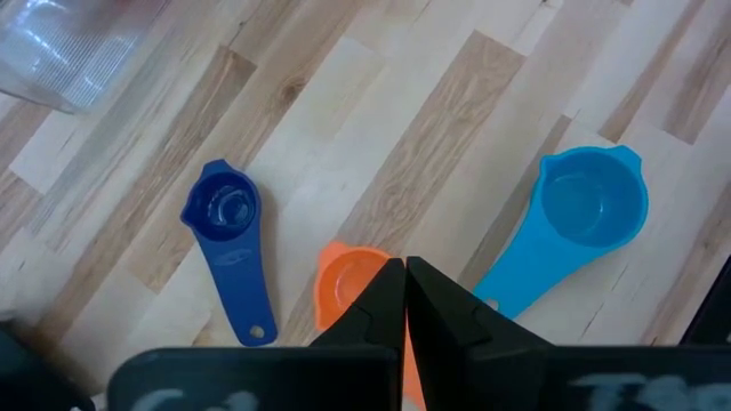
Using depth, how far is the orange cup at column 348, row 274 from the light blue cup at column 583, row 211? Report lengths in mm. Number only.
169

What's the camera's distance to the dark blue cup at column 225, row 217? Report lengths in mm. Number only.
279

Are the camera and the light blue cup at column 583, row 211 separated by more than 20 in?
no

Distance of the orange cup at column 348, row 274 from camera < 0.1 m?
no

